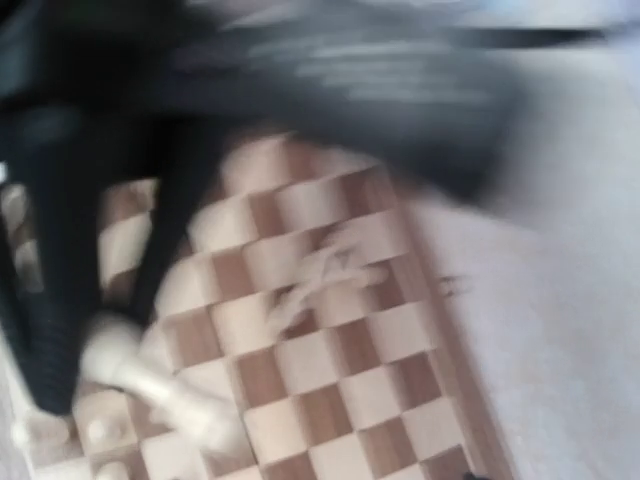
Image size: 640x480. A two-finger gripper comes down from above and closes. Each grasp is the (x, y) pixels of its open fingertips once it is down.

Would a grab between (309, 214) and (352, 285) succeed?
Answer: No

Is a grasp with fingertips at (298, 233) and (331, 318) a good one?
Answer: Yes

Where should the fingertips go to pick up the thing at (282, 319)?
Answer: [[292, 246], [328, 312]]

